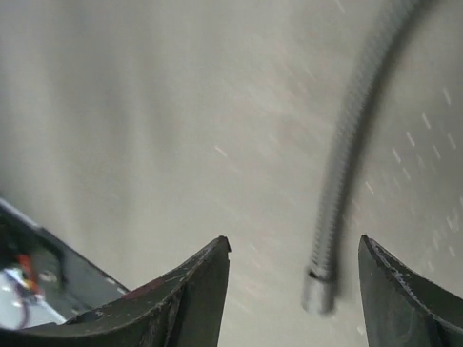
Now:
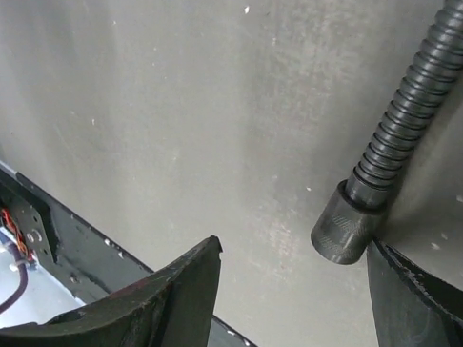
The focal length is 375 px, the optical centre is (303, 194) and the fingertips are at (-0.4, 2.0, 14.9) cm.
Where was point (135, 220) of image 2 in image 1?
[137, 264]
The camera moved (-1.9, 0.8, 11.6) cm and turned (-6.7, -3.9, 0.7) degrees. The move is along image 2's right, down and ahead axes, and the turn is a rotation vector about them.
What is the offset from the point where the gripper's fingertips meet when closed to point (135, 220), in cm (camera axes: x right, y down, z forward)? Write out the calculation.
In image 1: (137, 264)
Lens distortion: small
Without the rotation = (137, 264) rotated by (6.7, 3.9, -0.7) degrees = (169, 220)
Parallax in x = 169 - 135 = 34 px
Pixels from centre = 169 - 303 = -134 px
Depth = (focal length * move right - pixels from centre * move ahead) / parallax = (375 * (-1.9) - (-134) * 11.6) / 34 = (-712.5 - (-1554.4)) / 34 = 841.9 / 34 = 24.8 cm
Right of the camera = (x - centre x) * depth / focal length = (135 - 303) * 24.8 / 375 = -11.1 cm
Down from the camera = (y - centre y) * depth / focal length = (220 - 194) * 24.8 / 375 = 1.7 cm
Offset = (right, down, depth) - fingertips = (-11.1, 1.7, 24.8) - (-0.4, 2.0, 14.9) = (-10.7, -0.3, 9.9) cm
If I closed now, would that point be between the fingertips? no
